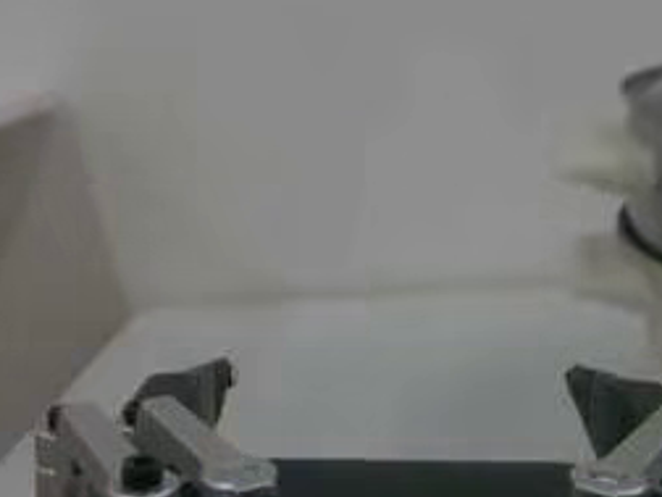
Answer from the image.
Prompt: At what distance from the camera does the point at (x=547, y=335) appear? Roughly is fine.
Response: 27 in

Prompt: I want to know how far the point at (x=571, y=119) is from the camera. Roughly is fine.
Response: 29 in

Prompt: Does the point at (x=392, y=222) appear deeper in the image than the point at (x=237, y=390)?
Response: Yes

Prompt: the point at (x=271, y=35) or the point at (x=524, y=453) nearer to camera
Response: The point at (x=524, y=453)

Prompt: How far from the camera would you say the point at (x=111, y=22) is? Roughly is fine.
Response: 31 in

